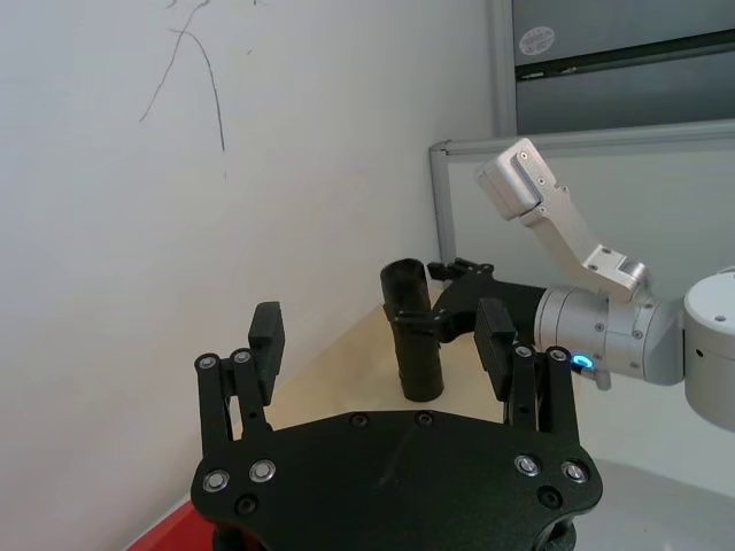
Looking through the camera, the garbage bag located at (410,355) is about 0.49 m away.
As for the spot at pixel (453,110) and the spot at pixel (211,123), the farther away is the spot at pixel (453,110).
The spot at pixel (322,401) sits 0.53 m from the camera.
